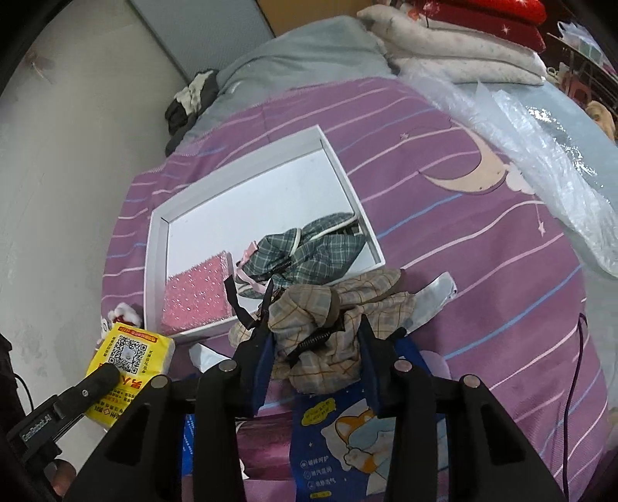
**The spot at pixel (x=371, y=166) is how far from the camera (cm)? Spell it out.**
Twenty-four centimetres.

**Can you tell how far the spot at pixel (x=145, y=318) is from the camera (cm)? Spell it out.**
Twenty-two centimetres.

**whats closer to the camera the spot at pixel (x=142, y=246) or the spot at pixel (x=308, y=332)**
The spot at pixel (x=308, y=332).

